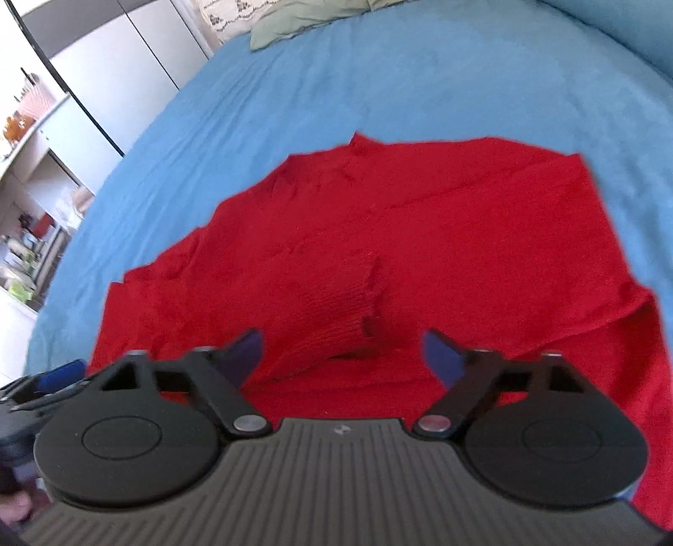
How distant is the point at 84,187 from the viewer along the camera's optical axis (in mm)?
649

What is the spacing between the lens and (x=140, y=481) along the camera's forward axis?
0.036 m

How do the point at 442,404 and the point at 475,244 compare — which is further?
the point at 475,244

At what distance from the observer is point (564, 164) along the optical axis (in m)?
0.216

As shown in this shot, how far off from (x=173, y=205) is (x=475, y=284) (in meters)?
0.459

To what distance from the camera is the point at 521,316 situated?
0.170 m

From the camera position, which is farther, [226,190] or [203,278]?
[226,190]

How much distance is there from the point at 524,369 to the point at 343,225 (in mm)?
211

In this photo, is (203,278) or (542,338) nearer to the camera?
(542,338)

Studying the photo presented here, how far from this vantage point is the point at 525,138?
26.7 centimetres

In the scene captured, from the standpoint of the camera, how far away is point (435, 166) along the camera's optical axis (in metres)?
0.272

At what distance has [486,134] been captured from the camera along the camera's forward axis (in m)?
0.290

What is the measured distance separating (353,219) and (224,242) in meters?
0.140

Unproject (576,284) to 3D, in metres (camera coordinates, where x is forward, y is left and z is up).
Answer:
(0.165, -0.152, -0.009)

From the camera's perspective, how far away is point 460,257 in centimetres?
21.0

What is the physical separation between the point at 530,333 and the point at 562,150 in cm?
20.5

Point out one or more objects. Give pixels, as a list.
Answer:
- ribbed sleeve cuff [341,311]

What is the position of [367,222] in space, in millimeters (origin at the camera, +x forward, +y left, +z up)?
(263, -20, 40)
